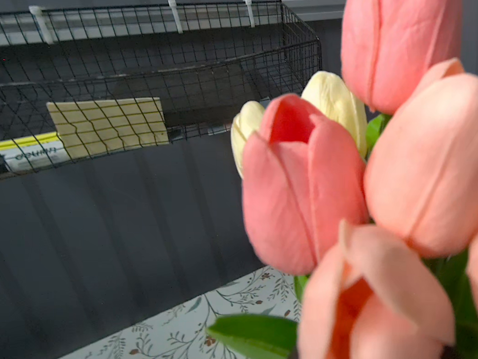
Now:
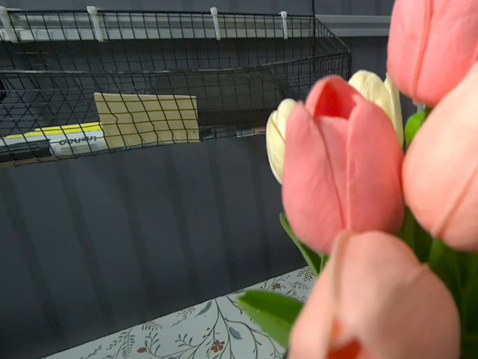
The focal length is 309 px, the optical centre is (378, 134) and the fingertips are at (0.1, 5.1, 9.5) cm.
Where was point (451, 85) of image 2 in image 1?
[405, 94]
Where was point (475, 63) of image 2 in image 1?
[426, 72]
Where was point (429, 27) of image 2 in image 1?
[379, 38]
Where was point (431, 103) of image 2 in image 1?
[387, 112]
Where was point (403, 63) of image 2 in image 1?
[357, 73]
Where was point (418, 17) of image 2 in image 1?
[368, 27]
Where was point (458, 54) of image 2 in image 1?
[409, 64]
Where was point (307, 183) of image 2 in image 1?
[270, 213]
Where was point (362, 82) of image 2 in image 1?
[321, 85]
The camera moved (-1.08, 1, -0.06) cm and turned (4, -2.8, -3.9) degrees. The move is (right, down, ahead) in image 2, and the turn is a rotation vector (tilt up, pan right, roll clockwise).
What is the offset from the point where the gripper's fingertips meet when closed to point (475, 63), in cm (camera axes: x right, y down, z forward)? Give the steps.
Match in image 1: (426, 72)
Lens distortion: small
Corrected for the turn = (426, 72) rotated by (-4, 2.8, 3.9) degrees = (444, 98)
Disparity in y = 98 − 63 = 35 px
Pixels from centre = 98 − 134 = -36 px
Depth = (focal length × move down − pixels from centre × move ahead) ÷ disparity = (309 × 1 − (-36) × (-0.06)) ÷ 35 = (309 − 2.16) ÷ 35 = 306.84 ÷ 35 = 8.8 cm
Right of the camera = (x − centre x) × depth ÷ focal length = (475 − 378) × 8.8 ÷ 309 = 2.8 cm
Down from the camera = (y − centre y) × depth ÷ focal length = (63 − 134) × 8.8 ÷ 309 = -2.0 cm
From the fingertips = (right, down, depth) − fingertips = (2.8, -2.0, 8.8) − (0.1, 5.1, 9.5) = (2.7, -7.1, -0.7) cm
Between the fingers? no
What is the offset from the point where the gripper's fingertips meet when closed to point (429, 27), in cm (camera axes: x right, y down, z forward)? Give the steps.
Match in image 1: (379, 38)
Lens distortion: small
Corrected for the turn = (379, 38) rotated by (-4, 2.8, 3.9) degrees = (400, 62)
Disparity in y = 62 − 27 = 35 px
Pixels from centre = 62 − 134 = -72 px
Depth = (focal length × move down − pixels from centre × move ahead) ÷ disparity = (309 × 1 − (-72) × (-0.06)) ÷ 35 = (309 − 4.32) ÷ 35 = 304.68 ÷ 35 = 8.7 cm
Right of the camera ≈ 1.4 cm
Down from the camera ≈ -2.8 cm
From the fingertips = (right, down, depth) − fingertips = (1.4, -2.8, 8.7) − (0.1, 5.1, 9.5) = (1.3, -7.9, -0.8) cm
Between the fingers? no
